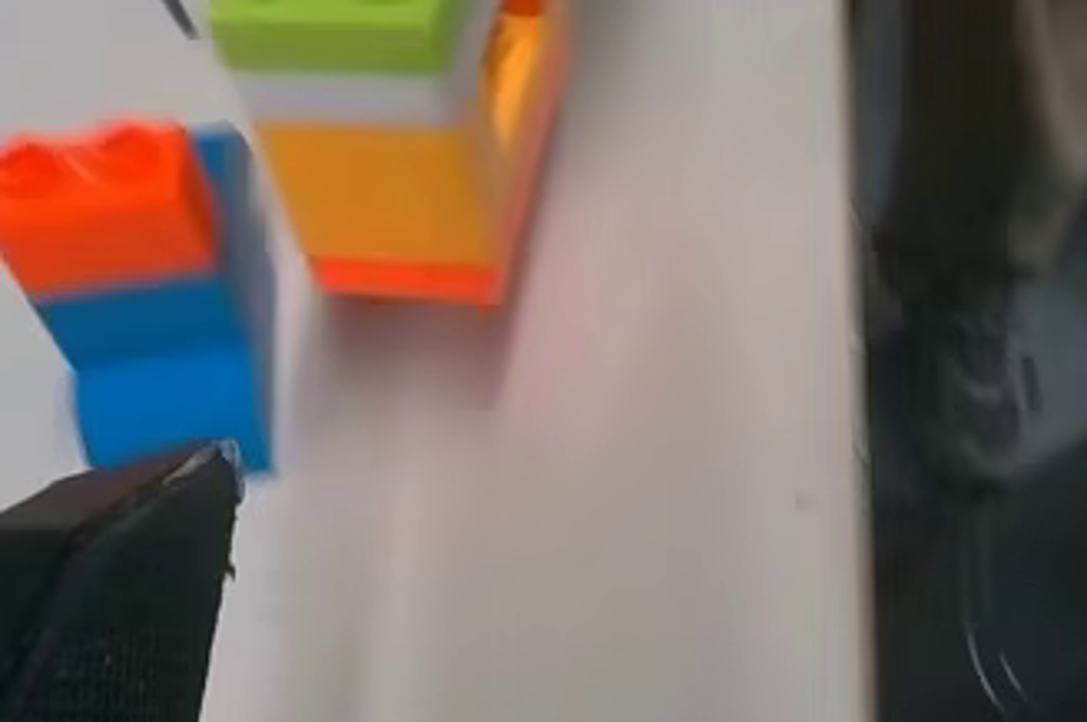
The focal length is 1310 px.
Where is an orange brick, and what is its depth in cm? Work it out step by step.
Pixel: (94, 210)
Edge pixels: (85, 138), (107, 285)
Apparent size = sqrt((107 - 85)^2 + (285 - 138)^2) = 149 px
True size: about 2.2 cm
Depth = focal length * true size / apparent size = 1310 * 2.2 / 149 = 19.3 cm
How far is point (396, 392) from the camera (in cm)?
23.7
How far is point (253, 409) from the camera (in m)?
0.215
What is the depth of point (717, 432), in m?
0.226
